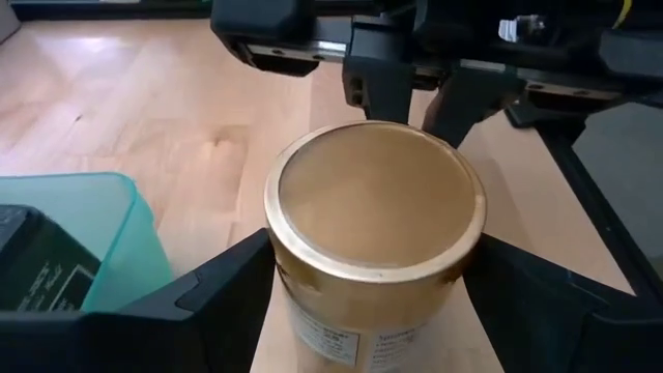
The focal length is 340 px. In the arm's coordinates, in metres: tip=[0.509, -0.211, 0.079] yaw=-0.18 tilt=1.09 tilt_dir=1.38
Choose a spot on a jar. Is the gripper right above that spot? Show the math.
Jar: pixel (375, 197)
Spot straight below the gripper: (365, 248)
Offset right in the image ≈ 0.000 m
Offset up in the image ≈ -0.003 m
Image right, in the arm's axes = (cos(yaw), sin(yaw)) = (cos(-0.18), sin(-0.18)) = (0.984, -0.179)
Image up, in the arm's axes = (-sin(yaw), cos(yaw)) = (0.179, 0.984)
Move = offset right · image right + offset up · image up = 0.000 · (0.984, -0.179) + (-0.003) · (0.179, 0.984) = (-0.001, -0.003) m
Goal = tip + move = (0.509, -0.211) + (-0.001, -0.003) = (0.508, -0.214) m
Length of the move = √((-0.001)² + (-0.003)²) = 0.003 m
Lined up (within 0.02 m)? 0.003 < 0.02, so yes
